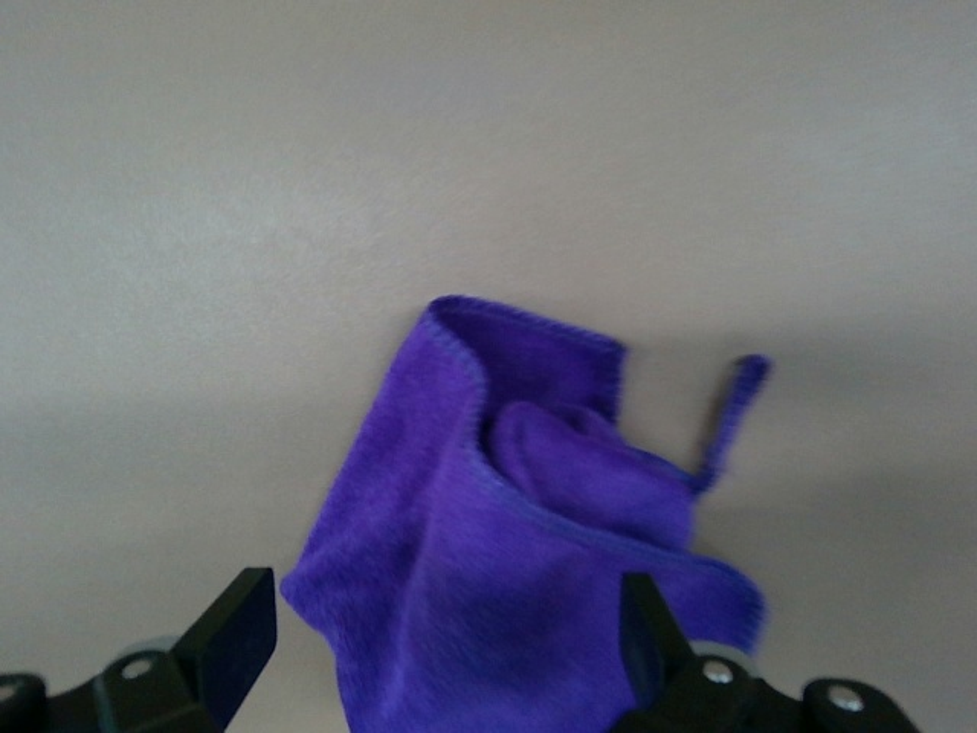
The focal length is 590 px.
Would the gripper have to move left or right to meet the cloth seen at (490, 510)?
My answer: right.

